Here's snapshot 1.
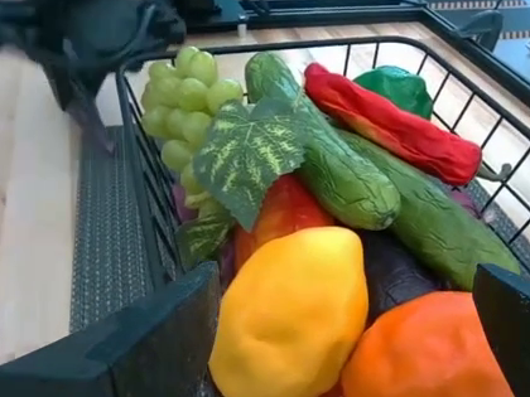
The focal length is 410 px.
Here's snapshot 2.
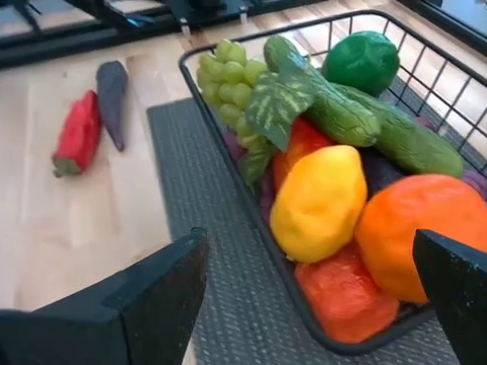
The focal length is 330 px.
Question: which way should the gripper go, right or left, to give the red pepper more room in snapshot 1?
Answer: left

